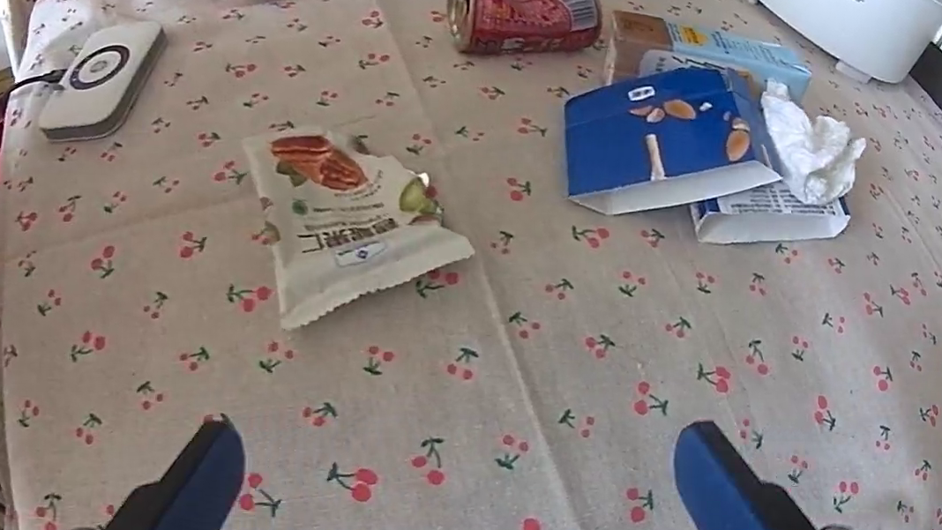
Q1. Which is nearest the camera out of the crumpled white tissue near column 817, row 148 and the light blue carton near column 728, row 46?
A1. crumpled white tissue

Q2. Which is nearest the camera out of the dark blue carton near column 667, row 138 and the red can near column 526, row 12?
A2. dark blue carton

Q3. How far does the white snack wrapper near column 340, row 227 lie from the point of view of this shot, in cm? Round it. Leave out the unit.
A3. 22

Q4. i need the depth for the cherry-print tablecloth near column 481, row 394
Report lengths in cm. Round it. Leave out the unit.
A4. 20

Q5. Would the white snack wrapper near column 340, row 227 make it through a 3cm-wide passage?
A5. Nope

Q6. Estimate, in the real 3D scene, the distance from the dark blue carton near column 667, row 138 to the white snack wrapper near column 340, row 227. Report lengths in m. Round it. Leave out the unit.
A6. 0.15

